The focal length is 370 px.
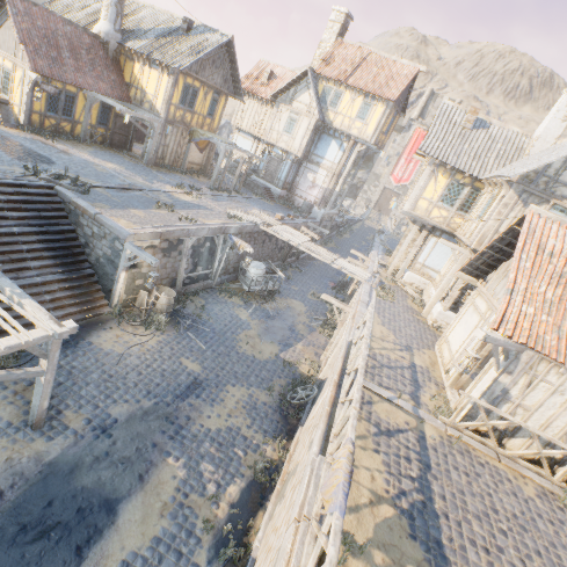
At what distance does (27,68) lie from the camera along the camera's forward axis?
17.8 meters

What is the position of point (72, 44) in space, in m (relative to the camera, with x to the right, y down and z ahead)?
(-11.82, -13.30, 20.54)

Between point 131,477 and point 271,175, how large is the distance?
2751 centimetres

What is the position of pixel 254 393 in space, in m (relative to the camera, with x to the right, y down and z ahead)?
(-1.09, 4.04, 13.36)

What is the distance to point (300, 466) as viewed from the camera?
337 inches

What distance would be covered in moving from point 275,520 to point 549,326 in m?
8.21

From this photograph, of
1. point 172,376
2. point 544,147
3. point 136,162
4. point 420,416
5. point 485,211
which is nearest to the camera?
point 420,416

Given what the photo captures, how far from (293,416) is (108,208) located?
1073cm

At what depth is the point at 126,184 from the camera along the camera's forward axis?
713 inches

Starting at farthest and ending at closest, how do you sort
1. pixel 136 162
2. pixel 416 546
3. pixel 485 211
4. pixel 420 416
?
pixel 136 162, pixel 485 211, pixel 420 416, pixel 416 546

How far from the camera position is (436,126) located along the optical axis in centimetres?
2117

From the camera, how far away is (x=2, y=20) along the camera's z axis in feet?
60.4

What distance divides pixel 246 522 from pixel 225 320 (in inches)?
373

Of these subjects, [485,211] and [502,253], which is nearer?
[502,253]

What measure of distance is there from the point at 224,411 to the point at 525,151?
20396 mm

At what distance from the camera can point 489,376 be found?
10117mm

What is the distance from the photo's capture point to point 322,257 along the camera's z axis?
20.8 metres

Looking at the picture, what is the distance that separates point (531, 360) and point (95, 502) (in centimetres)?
1090

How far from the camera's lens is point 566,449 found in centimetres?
998

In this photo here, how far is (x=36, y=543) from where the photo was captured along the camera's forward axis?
6598mm

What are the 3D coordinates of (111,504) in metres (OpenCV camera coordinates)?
(-3.83, 4.93, 7.81)

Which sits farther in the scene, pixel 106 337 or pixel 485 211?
pixel 485 211

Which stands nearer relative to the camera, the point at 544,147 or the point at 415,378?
the point at 415,378
